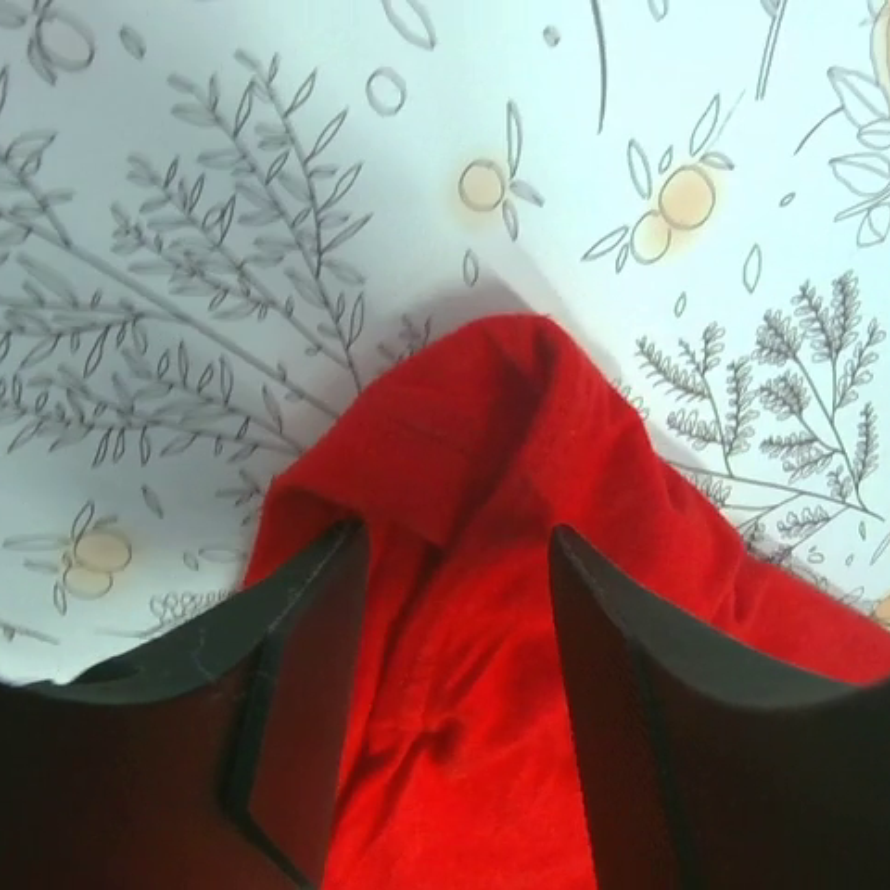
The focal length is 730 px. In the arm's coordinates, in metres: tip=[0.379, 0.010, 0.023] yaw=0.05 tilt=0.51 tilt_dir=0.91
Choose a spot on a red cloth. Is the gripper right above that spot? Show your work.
Red cloth: pixel (495, 436)
Going straight down, the gripper lands at: (448, 535)
Error right in the picture ≈ 0.010 m
Error up in the picture ≈ 0.021 m
Picture right, in the arm's axes = (cos(yaw), sin(yaw)) = (cos(0.05), sin(0.05)) = (0.999, 0.050)
Picture up, in the arm's axes = (-sin(yaw), cos(yaw)) = (-0.050, 0.999)
Move = error right * picture right + error up * picture up = 0.010 * (0.999, 0.050) + 0.021 * (-0.050, 0.999) = (0.009, 0.021) m
Target = tip + move = (0.379, 0.010) + (0.009, 0.021) = (0.388, 0.031) m
Length of the move = sqrt(0.009^2 + 0.021^2) = 0.023 m
Lined up (within 0.02 m)? 0.023 >= 0.02, so no
